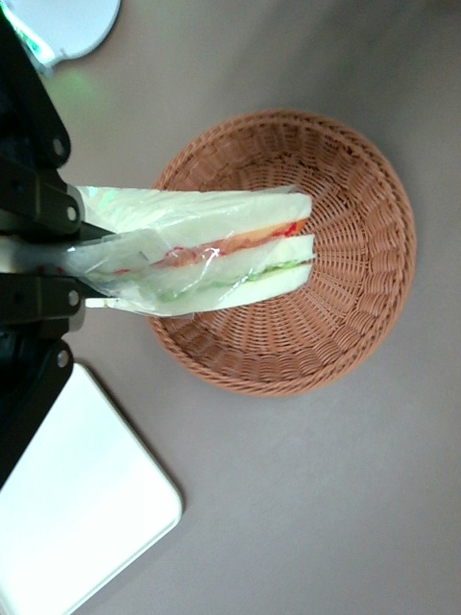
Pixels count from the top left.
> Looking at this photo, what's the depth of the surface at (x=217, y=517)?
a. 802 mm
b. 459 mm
b
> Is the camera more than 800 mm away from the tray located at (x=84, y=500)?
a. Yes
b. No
b
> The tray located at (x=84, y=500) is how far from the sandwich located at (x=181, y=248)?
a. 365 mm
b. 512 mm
b
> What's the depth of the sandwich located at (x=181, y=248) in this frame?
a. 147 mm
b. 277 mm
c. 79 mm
a
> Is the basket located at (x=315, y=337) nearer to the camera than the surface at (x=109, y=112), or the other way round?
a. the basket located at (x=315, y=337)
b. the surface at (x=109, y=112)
a
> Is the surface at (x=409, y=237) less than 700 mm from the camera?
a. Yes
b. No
a
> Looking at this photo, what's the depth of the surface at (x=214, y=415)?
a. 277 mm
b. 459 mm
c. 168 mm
b
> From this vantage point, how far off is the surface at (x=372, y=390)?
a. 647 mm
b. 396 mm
b
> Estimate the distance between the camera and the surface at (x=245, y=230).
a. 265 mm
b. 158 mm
b
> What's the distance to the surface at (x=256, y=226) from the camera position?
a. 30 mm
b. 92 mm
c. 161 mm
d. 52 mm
c
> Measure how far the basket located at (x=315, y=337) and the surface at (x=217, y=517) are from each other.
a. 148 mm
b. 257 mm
b
